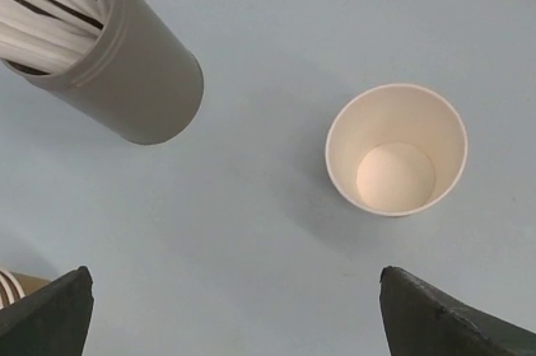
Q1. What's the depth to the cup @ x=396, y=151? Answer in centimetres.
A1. about 40.4 centimeters

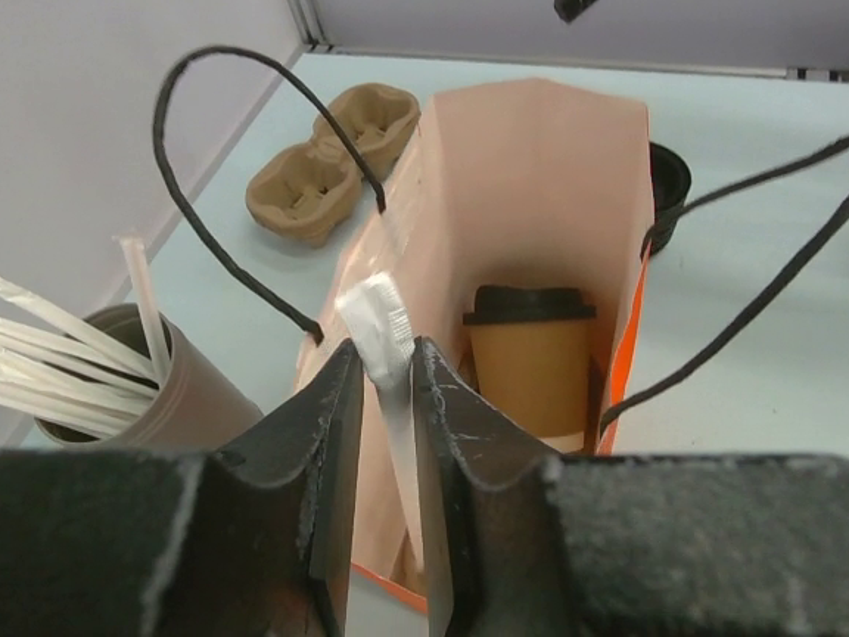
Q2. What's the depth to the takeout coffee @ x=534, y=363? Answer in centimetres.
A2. about 35.9 centimeters

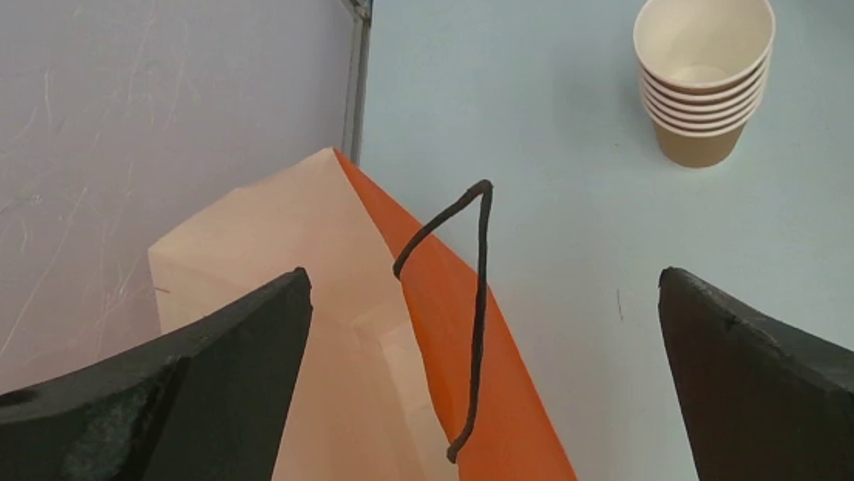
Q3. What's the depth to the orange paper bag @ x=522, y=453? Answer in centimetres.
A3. about 32.6 centimeters

